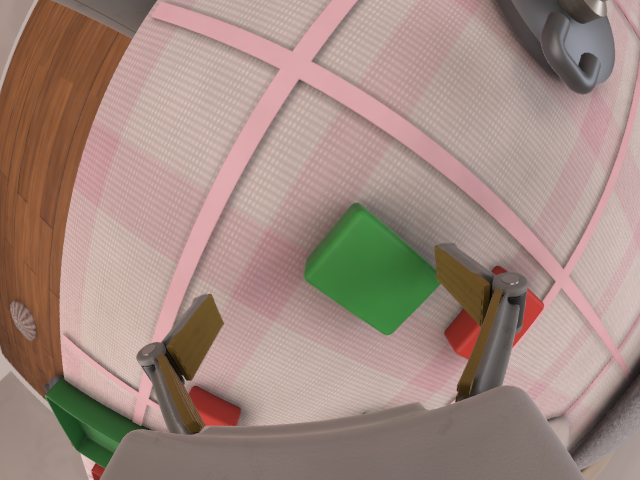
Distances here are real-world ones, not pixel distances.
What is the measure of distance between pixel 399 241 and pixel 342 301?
5.4 cm

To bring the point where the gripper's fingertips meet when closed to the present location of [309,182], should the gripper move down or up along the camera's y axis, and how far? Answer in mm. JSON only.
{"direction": "up", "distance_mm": 70}

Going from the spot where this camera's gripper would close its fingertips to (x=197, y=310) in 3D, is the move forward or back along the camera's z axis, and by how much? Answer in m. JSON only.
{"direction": "back", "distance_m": 0.020}

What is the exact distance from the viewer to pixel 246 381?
0.808 ft

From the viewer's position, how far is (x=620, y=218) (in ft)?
0.633

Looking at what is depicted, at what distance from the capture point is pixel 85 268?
21.4 cm

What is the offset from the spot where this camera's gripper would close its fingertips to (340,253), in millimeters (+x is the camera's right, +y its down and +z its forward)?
(10, -22, 1)

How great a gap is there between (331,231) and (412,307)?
0.254 feet

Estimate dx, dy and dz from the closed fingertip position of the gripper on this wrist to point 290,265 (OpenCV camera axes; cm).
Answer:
(-2.5, -1.1, 4.0)

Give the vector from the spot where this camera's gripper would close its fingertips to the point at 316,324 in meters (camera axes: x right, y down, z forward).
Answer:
(-0.005, 0.040, 0.055)

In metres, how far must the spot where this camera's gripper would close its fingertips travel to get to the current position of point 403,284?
0.053

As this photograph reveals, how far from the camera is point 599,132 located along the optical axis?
0.551ft

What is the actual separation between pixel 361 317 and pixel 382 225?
6.5cm

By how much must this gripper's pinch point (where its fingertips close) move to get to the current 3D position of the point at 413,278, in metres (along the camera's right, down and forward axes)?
(0.060, -0.005, 0.005)

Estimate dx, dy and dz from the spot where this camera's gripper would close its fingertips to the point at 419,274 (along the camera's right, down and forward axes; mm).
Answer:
(63, -7, 4)

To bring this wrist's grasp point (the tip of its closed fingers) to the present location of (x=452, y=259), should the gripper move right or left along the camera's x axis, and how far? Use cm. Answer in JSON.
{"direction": "right", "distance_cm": 6.9}

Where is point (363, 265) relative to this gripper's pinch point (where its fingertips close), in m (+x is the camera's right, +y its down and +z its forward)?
(0.025, -0.014, 0.003)

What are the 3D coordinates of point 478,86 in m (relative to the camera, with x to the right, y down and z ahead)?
(0.122, -0.118, 0.167)

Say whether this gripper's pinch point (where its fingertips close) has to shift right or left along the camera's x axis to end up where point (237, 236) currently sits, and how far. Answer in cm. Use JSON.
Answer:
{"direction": "left", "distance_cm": 6.4}

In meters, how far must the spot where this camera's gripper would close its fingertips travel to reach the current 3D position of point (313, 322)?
0.067
